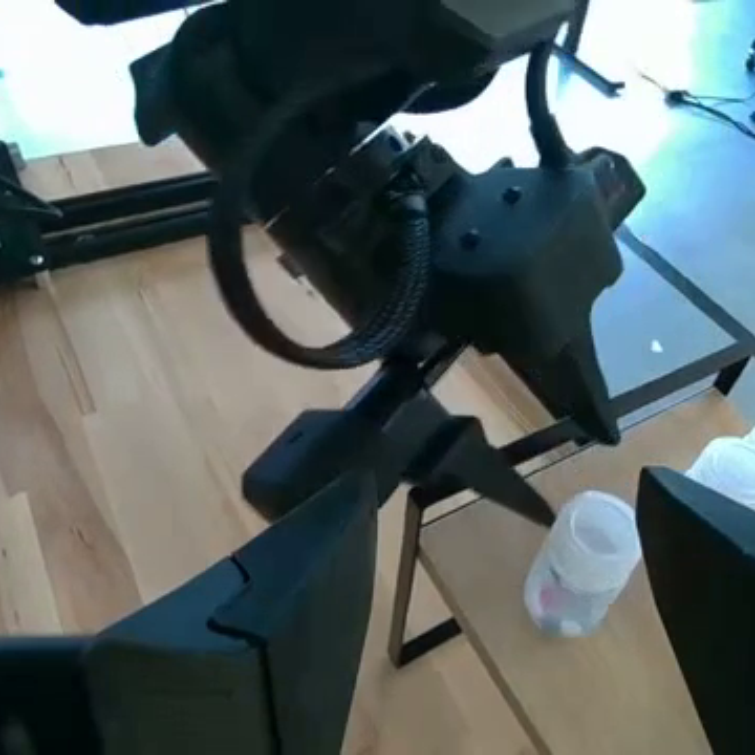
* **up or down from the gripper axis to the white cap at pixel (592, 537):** Down.
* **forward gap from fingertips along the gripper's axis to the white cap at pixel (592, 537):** 11 centimetres.
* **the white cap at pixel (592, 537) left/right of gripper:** Right.
